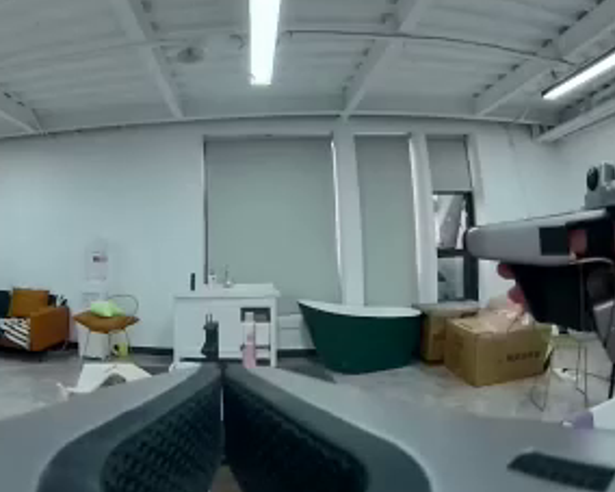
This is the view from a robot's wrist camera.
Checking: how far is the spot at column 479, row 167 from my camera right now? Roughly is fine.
4.1 m
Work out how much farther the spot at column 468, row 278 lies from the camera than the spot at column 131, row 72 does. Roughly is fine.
1.9 m
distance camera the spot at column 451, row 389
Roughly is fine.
2.6 m
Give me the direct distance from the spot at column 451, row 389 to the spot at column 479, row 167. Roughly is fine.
2.7 m
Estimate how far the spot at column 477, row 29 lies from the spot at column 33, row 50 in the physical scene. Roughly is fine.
3.7 m
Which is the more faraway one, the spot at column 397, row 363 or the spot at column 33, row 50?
The spot at column 397, row 363
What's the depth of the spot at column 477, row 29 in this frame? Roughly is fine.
2.4 m
